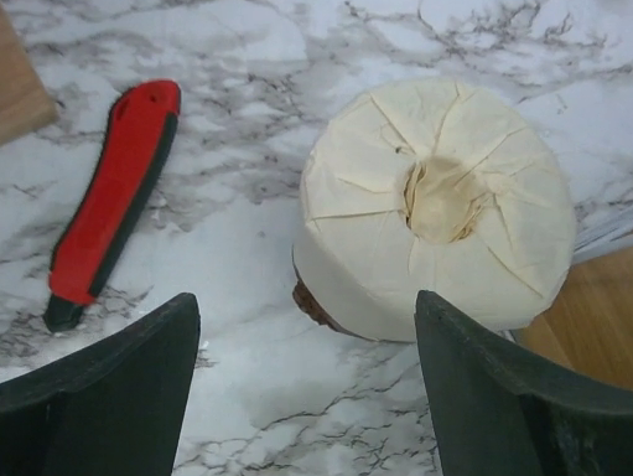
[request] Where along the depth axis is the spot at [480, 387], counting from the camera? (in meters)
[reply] 0.086m
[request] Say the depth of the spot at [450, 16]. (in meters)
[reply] 0.354m
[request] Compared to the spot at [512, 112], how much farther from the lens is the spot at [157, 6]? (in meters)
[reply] 0.128m
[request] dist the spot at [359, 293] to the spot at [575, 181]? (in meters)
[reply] 0.223m
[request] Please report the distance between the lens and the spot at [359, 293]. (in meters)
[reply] 0.187m
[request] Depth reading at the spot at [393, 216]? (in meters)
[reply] 0.193m
